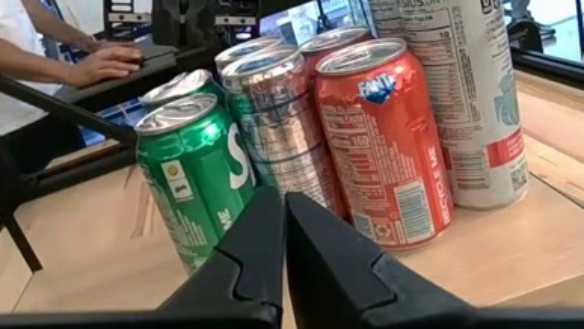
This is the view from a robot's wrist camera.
1. If you measured from the camera, would pixel (464, 18) or pixel (544, 184) be closer?
Pixel (464, 18).
2. Depth reading at pixel (332, 56)?
29.9cm.
3. Compute the norm of the vector from pixel (387, 36) to pixel (544, 184).
14.1cm.
4. Which would the camera see as farther away: pixel (387, 36) or pixel (156, 71)?
Pixel (156, 71).
5. Work out how far pixel (427, 88) is from pixel (156, 71).
91.2cm.
